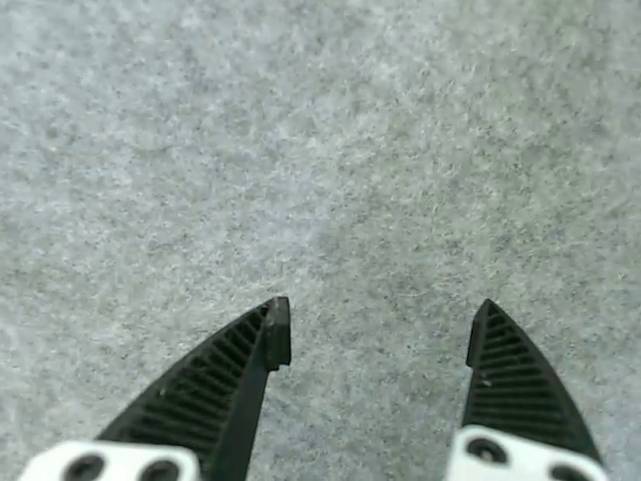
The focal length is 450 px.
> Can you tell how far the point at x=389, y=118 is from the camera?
It's about 13.6 cm away.
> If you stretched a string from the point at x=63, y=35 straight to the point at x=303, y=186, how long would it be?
Estimated: 7.8 cm.
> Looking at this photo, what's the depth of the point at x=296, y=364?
Around 15.5 cm.
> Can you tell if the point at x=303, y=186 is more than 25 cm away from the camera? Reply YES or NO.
NO.
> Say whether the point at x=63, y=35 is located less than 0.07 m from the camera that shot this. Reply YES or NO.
NO.
